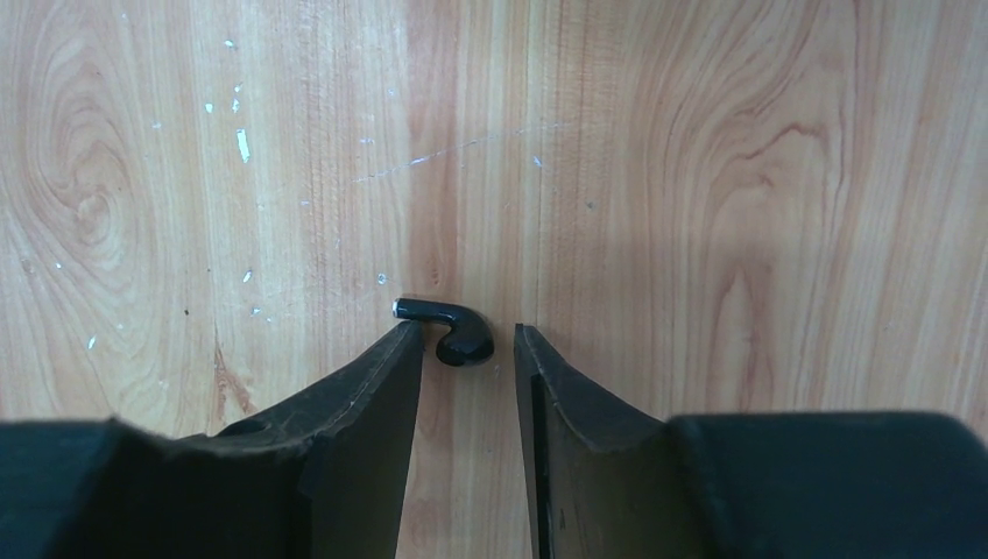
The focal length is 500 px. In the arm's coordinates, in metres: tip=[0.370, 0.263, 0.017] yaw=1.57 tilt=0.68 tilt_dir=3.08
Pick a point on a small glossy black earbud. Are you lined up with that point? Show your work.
Small glossy black earbud: at (464, 348)
Where the gripper would land if lowered straight down: (469, 337)
Offset right in the picture ≈ -0.002 m
Offset up in the picture ≈ -0.003 m
Picture right, in the arm's axes = (cos(yaw), sin(yaw)) = (cos(1.57), sin(1.57)) = (0.001, 1.000)
Picture up, in the arm's axes = (-sin(yaw), cos(yaw)) = (-1.000, 0.001)
Move = offset right × picture right + offset up × picture up = -0.002 × (0.001, 1.000) + (-0.003) × (-1.000, 0.001) = (0.003, -0.002) m
Goal = tip + move = (0.370, 0.263) + (0.003, -0.002) = (0.373, 0.261) m
Length of the move = √(0.003² + (-0.002)²) = 0.004 m
Lined up (within 0.02 m)? 0.004 < 0.02, so yes
